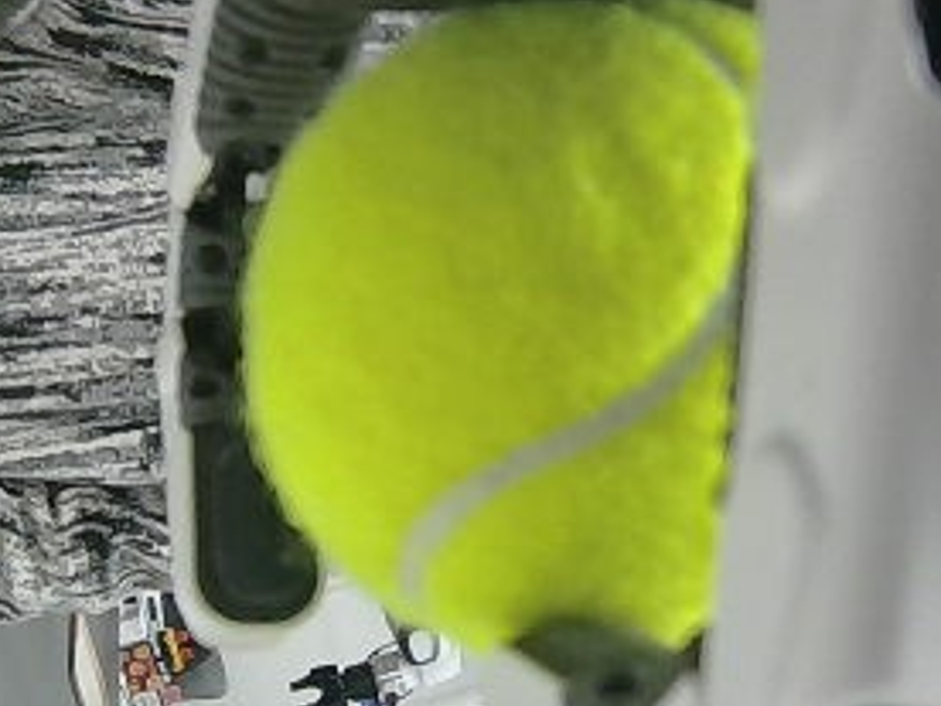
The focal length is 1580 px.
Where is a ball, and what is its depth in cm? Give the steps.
Position in the image: (513, 359)
Opposite edges: (462, 638), (516, 6)
Size in pixels = sqrt((516 - 462)^2 + (638 - 6)^2) = 634 px
Real size: about 4.3 cm
Depth = focal length * real size / size in pixels = 1580 * 4.3 / 634 = 10.7 cm
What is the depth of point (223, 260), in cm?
19.1
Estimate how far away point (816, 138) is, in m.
0.075
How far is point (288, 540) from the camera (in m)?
0.199
